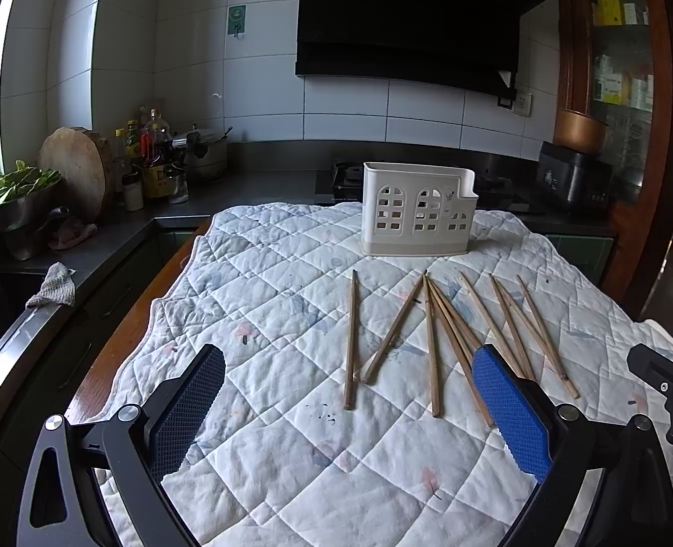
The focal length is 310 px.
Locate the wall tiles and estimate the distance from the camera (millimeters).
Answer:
(194, 85), 1012 millimeters

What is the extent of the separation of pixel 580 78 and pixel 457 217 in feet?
4.154

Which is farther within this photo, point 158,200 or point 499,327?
point 158,200

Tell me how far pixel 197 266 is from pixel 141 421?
453 millimetres

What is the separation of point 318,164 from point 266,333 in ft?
3.245

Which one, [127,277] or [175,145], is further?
[175,145]

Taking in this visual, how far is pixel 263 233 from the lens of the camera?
1.911 ft

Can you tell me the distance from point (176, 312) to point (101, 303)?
33.6cm

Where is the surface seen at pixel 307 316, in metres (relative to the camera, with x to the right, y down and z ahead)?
(-0.035, 0.052, 0.375)

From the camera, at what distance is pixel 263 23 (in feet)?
2.951

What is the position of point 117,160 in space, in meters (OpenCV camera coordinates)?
(-0.726, -0.360, 0.780)

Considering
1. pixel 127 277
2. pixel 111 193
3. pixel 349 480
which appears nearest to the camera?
pixel 349 480

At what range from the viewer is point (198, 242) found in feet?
1.694

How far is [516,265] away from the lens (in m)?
0.494

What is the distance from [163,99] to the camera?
3.355ft

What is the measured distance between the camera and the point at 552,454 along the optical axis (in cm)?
5.2

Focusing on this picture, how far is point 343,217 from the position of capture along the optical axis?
26.25 inches

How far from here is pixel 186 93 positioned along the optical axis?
102.4 centimetres
